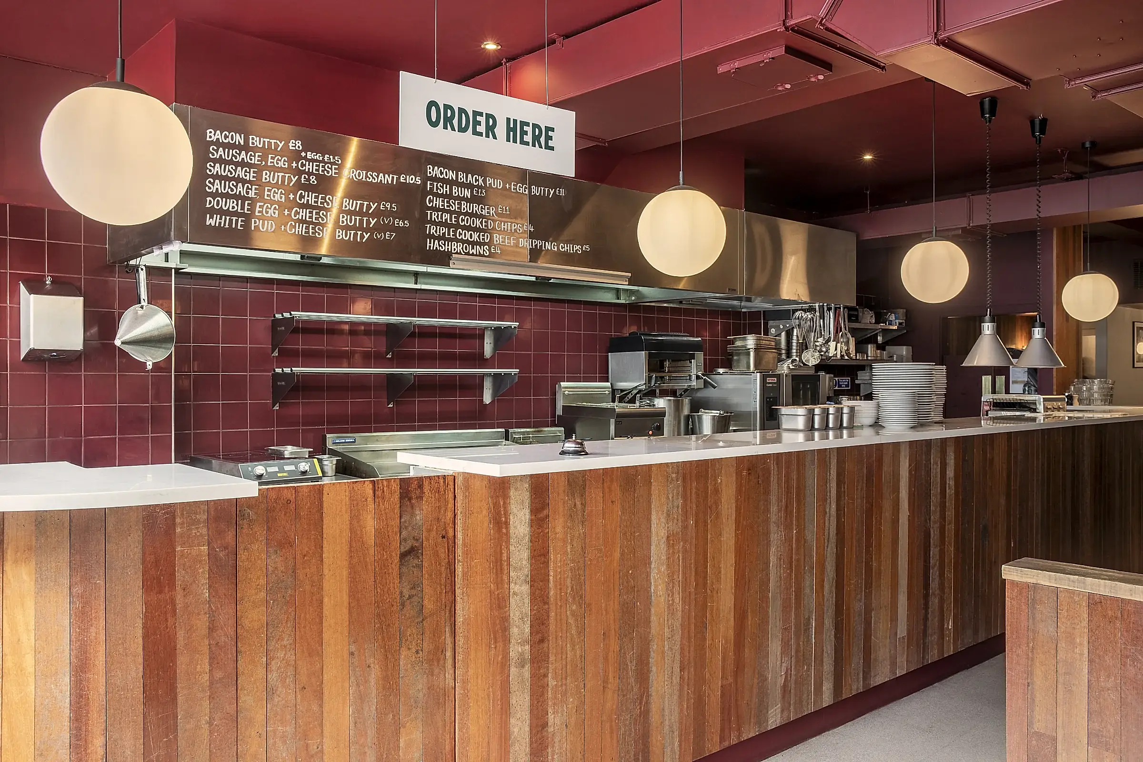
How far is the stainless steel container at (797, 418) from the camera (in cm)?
383.8
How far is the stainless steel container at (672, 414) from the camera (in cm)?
588.7
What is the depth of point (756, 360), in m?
6.613
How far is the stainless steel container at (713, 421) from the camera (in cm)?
592.2
